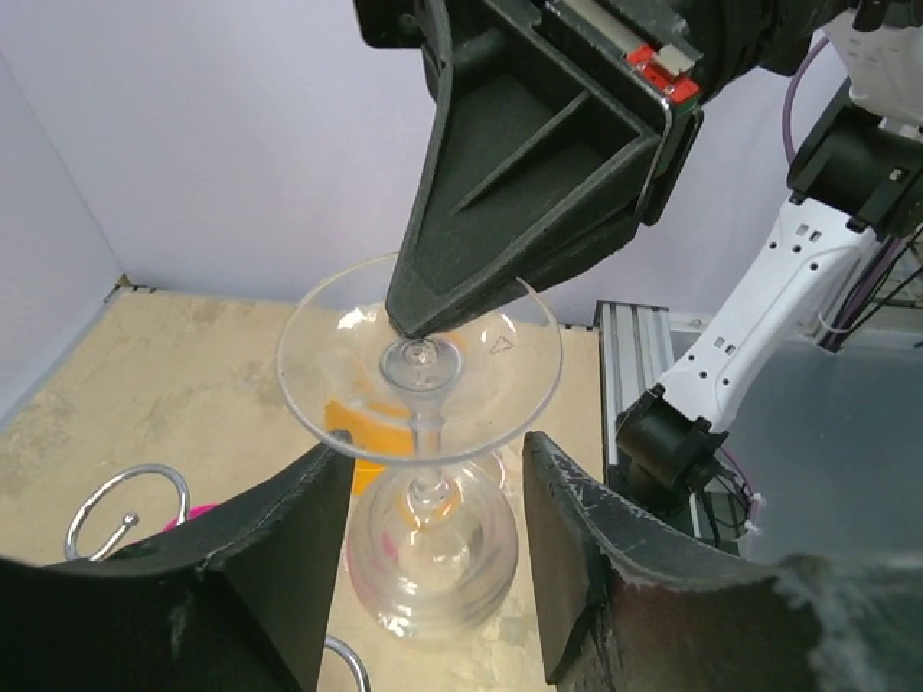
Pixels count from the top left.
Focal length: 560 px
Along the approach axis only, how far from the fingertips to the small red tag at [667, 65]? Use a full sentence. In the pointing direction, the distance still to close between the jaws and the small red tag at [667, 65] is 6.4cm.
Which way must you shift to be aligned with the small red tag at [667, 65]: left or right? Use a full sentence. In this image, the small red tag at [667, 65] sits on the gripper's right.
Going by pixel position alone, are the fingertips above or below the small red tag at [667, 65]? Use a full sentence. The fingertips appear below the small red tag at [667, 65] in the camera image.
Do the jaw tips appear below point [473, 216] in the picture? Yes.
